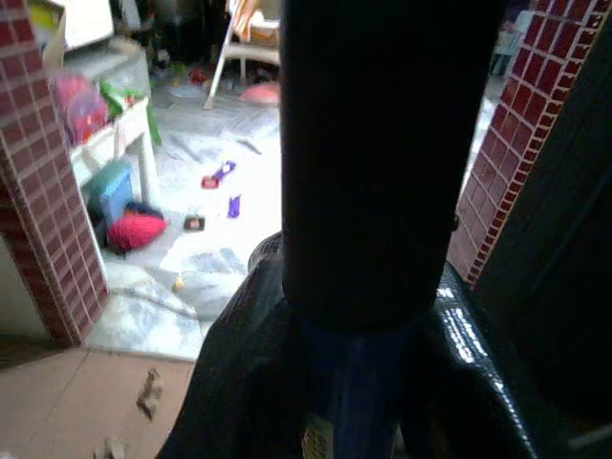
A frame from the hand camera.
From the viewpoint of this photo, point (19, 161) is 27.4 inches away.
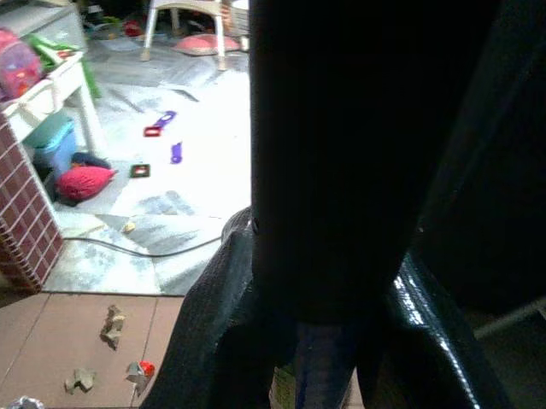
From the viewpoint of this photo, point (337, 366) is 2.8 inches away.
